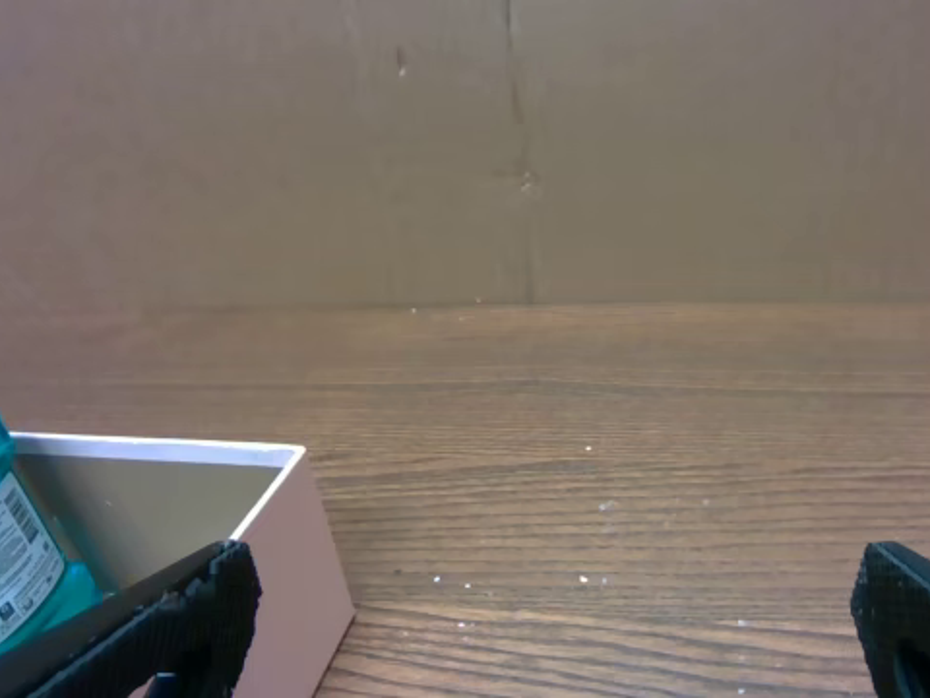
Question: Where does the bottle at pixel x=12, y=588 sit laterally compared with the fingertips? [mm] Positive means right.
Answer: -226

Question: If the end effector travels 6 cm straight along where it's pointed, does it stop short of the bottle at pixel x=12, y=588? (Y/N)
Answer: Y.

